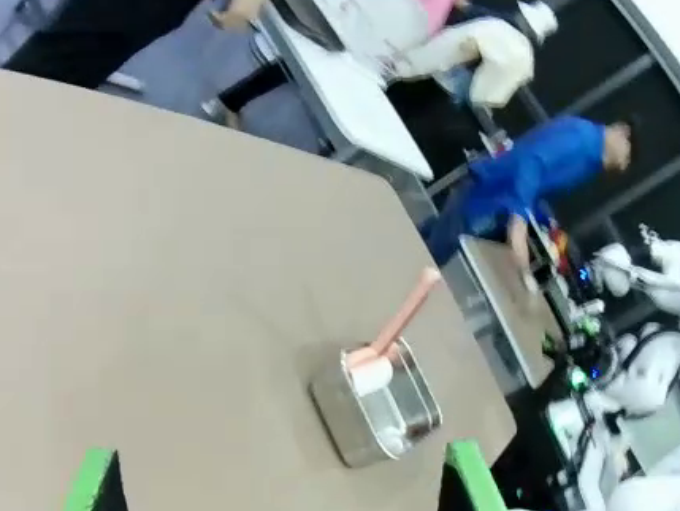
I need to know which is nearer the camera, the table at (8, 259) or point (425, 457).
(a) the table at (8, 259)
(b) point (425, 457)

a

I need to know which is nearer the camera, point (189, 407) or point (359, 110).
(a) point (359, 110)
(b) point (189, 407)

b

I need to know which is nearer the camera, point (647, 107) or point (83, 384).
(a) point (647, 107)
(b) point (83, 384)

b

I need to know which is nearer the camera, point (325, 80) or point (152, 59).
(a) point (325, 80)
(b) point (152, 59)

a

